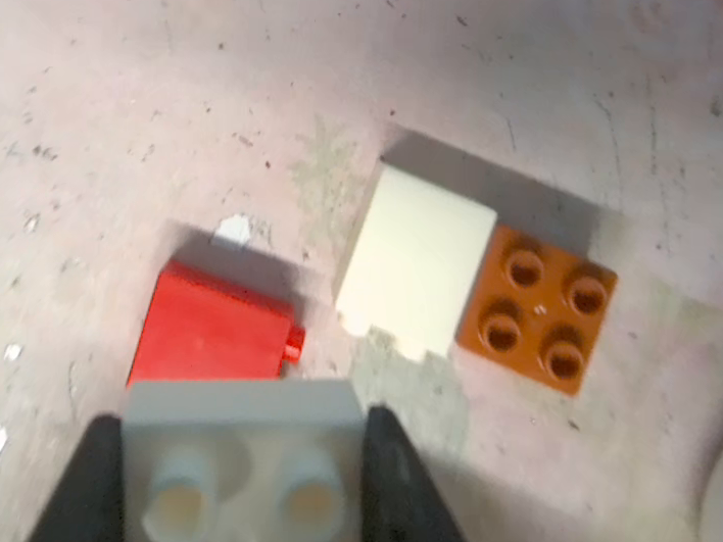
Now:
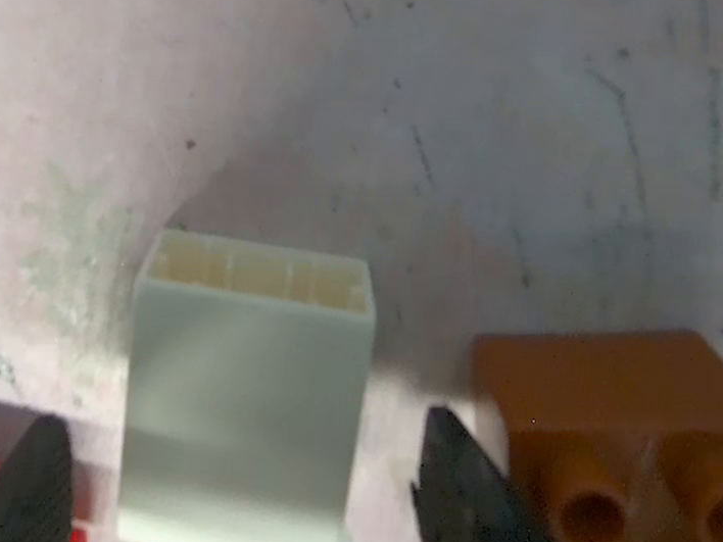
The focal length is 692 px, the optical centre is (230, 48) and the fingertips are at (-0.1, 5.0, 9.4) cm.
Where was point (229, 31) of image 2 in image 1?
[420, 57]
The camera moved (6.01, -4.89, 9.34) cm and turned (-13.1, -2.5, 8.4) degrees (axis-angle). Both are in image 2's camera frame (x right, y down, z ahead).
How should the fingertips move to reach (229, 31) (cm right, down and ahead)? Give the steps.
In image 1: (420, 57)
Lens distortion: small
Without the rotation = (420, 57) rotated by (13.1, 2.5, -8.4) degrees = (446, -136)
Disparity in x = 446 - 229 = 217 px
Pixels from centre = 446 - 230 = 216 px
Depth = (focal length × move right - pixels from centre × move ahead) / disparity = (692 × 6.01 - 216 × 9.34) / 217 = (4158.92 - 2017.44) / 217 = 2141.48 / 217 = 9.9 cm
Right of the camera = (x - centre x) × depth / focal length = (229 - 230) × 9.9 / 692 = 0.0 cm
Down from the camera = (y - centre y) × depth / focal length = (31 - 48) × 9.9 / 692 = -0.2 cm
From the fingertips = (right, down, depth) - fingertips = (0.0, -0.2, 9.9) - (-0.1, 5.0, 9.4) = (0.1, -5.2, 0.5) cm
If I closed now, would that point be between the fingertips? no
